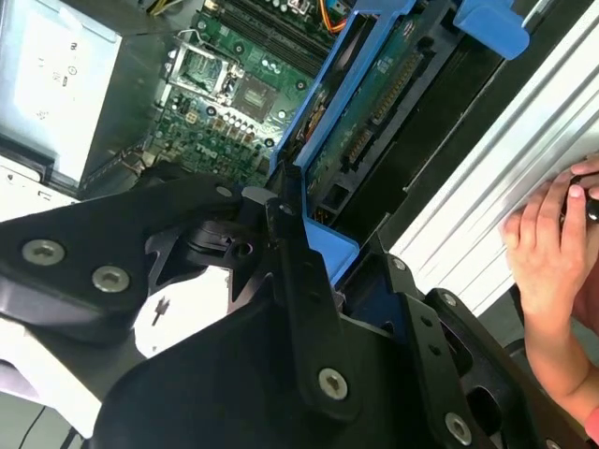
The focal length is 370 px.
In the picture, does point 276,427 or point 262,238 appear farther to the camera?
point 262,238

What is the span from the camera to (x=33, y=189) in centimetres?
30.5

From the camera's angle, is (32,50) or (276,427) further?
(32,50)

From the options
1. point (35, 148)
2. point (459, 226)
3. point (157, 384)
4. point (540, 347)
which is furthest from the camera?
point (540, 347)

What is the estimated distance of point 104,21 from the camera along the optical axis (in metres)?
0.265

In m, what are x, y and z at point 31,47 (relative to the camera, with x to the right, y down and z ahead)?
(-0.192, -0.126, 0.264)

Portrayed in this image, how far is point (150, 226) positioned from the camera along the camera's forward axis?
3.28 inches

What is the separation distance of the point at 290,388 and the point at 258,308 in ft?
0.075

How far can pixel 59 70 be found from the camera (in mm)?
271

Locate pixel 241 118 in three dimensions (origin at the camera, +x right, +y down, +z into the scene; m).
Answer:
(-0.063, -0.119, 0.423)

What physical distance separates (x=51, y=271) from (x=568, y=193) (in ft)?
1.696

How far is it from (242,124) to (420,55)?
1.105 feet

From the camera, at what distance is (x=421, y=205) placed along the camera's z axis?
29.5 cm

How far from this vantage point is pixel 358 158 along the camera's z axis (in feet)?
0.399

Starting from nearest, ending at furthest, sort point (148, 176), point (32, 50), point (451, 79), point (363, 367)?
1. point (363, 367)
2. point (451, 79)
3. point (32, 50)
4. point (148, 176)

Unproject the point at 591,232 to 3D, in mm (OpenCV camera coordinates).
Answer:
(360, 12, 448)

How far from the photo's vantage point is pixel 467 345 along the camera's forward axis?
10.5 centimetres

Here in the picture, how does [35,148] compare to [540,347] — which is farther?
[540,347]

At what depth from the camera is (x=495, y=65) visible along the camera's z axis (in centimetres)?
10.3

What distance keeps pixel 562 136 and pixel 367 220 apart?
1.434 ft

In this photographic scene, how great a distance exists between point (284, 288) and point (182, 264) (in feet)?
0.118

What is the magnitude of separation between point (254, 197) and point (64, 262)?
61 millimetres

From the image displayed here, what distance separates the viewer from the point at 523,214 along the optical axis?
1.539 ft
